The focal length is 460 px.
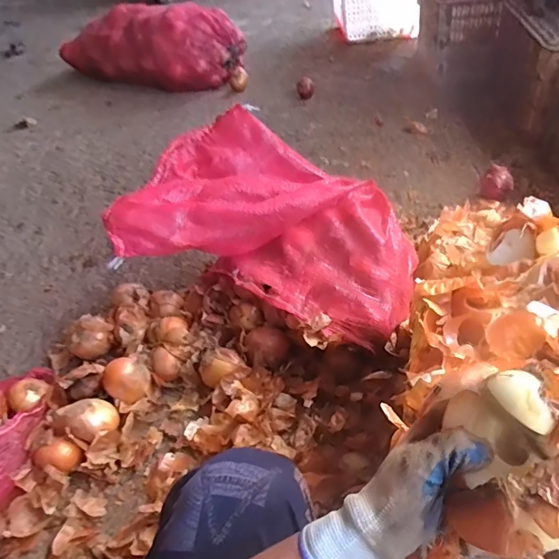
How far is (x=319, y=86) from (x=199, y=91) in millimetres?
527

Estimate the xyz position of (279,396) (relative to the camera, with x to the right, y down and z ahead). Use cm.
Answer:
(0.4, 21.3, 81.4)

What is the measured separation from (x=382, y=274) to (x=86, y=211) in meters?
1.075

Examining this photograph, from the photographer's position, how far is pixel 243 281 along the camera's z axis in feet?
3.036

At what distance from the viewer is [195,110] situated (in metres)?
2.120

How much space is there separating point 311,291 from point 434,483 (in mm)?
638

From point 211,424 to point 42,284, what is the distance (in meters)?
0.640

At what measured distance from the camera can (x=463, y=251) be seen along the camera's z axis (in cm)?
63.1

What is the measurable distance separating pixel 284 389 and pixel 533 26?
134.9 centimetres

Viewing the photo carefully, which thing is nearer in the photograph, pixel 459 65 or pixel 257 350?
pixel 257 350

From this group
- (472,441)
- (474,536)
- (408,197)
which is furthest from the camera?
(408,197)

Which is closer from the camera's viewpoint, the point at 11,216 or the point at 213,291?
the point at 213,291

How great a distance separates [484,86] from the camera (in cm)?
174.7

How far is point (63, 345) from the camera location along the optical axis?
1.092 meters

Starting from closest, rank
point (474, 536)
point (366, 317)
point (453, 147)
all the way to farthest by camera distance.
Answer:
point (474, 536), point (366, 317), point (453, 147)

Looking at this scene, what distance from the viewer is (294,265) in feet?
3.048

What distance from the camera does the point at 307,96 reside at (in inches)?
79.10

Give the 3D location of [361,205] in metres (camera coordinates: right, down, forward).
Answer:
(0.174, -0.145, 0.949)

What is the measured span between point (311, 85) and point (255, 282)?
1360mm

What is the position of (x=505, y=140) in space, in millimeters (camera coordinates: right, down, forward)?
(766, -466, 1512)

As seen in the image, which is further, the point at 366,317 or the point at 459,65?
the point at 459,65

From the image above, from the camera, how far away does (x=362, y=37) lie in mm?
2501

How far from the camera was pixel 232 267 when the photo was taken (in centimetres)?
97.7
